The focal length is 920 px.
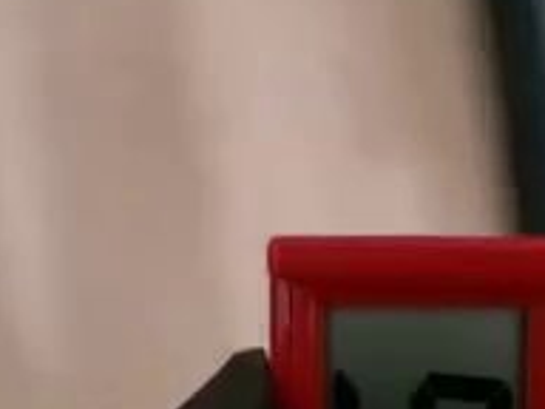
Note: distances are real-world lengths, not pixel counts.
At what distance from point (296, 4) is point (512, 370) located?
0.210 meters

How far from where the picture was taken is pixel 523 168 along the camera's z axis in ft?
0.984

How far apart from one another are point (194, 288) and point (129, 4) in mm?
83

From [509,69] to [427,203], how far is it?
2.09 inches

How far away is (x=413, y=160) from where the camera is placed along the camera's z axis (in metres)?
0.294

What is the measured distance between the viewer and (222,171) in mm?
272

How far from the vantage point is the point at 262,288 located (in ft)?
0.892

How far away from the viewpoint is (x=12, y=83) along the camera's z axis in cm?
25.4

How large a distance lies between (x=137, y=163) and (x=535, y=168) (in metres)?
0.128

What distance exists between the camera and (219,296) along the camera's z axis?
26.7 cm

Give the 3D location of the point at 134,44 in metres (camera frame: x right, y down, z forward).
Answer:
(-0.038, -0.045, 0.267)

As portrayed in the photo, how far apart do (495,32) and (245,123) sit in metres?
0.095

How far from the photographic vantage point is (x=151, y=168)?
264 millimetres

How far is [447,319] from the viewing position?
3.71 inches

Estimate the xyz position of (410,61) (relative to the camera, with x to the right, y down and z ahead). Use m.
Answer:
(0.045, -0.046, 0.298)

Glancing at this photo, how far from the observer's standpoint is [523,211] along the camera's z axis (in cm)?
30.1

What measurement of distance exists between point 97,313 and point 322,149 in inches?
3.28

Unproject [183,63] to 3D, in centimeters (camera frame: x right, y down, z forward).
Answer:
(-2.5, -4.0, 27.1)
